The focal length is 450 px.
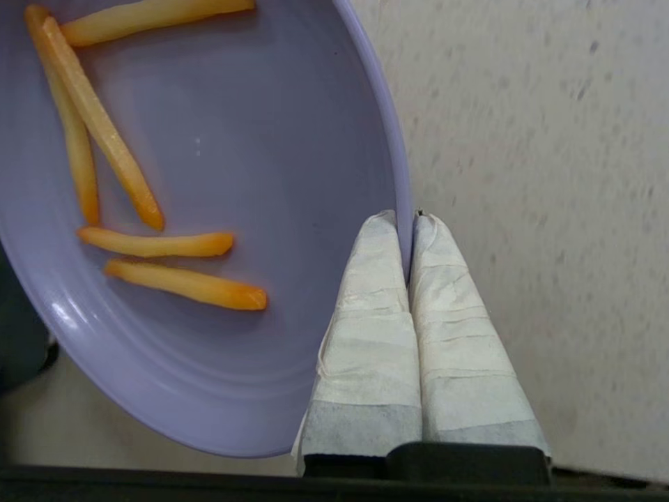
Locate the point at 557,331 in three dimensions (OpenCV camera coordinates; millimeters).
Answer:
(115, 41, 226)

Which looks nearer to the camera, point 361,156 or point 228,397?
point 361,156

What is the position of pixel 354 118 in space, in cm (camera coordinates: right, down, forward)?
(0.6, -4.1, 14.1)

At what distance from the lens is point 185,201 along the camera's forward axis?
190 millimetres

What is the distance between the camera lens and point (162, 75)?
0.585ft

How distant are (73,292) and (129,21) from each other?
0.116 meters

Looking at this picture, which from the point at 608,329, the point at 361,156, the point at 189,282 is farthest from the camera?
the point at 608,329

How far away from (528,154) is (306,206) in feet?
0.343

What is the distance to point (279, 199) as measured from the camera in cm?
17.0

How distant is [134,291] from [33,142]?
7.6 cm

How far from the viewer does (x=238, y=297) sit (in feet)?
0.571

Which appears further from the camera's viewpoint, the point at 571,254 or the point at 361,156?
the point at 571,254

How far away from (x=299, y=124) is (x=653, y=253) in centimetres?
17.3

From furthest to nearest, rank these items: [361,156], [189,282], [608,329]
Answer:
[608,329], [189,282], [361,156]

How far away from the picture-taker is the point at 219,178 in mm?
181

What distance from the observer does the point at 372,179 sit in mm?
142

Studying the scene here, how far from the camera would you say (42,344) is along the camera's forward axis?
0.286 metres

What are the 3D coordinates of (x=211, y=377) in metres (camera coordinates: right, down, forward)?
(-0.051, 0.052, 0.189)

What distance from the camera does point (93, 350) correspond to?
0.654 ft

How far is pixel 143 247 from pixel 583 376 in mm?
225

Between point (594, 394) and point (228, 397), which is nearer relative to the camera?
point (228, 397)

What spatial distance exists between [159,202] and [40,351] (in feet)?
0.540

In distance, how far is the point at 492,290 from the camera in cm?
22.3
